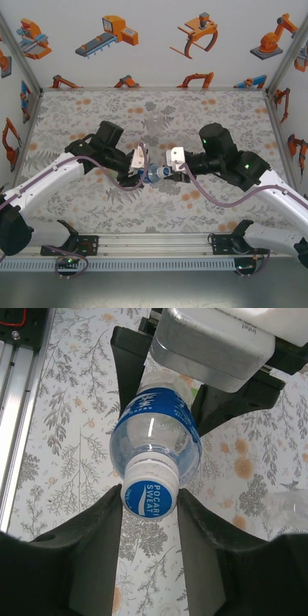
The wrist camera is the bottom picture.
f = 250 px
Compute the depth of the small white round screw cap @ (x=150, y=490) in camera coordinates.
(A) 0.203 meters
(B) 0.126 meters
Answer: B
